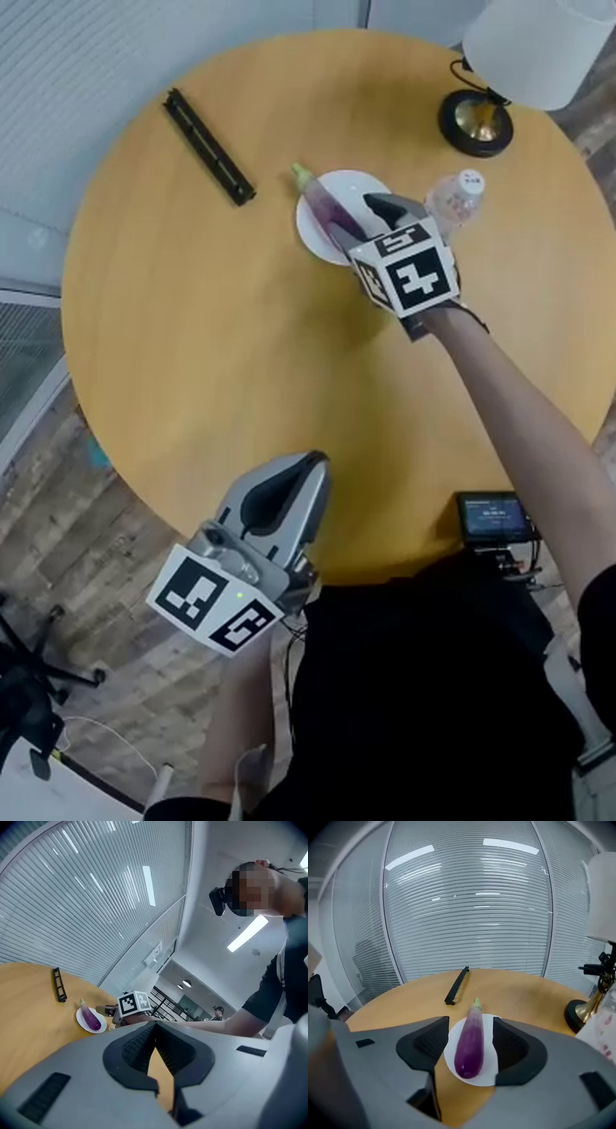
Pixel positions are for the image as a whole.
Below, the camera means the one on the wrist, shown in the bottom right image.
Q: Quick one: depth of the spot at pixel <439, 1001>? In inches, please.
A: 12.0 inches
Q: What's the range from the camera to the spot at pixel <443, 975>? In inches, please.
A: 20.0 inches
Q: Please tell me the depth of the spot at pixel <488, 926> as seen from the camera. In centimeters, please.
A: 45.6 centimeters
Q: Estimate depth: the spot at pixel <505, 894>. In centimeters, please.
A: 36.1 centimeters
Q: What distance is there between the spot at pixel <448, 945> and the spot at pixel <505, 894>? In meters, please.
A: 0.439 meters
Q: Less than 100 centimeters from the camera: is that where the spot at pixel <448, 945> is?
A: yes
